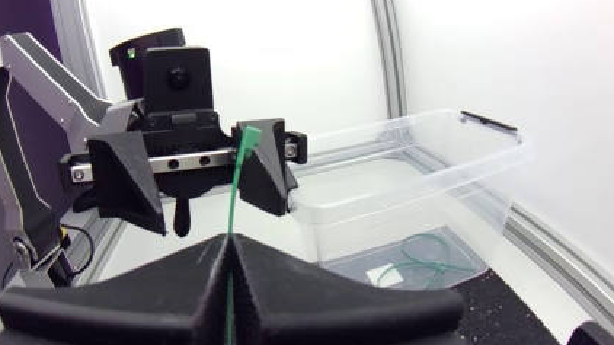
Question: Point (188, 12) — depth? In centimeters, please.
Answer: Somewhere near 64.9 centimeters.

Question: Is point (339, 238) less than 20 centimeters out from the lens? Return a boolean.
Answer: false

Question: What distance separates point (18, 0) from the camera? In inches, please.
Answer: I'd estimate 46.3 inches.

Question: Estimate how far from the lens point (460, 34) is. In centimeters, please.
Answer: Estimated at 52.8 centimeters.

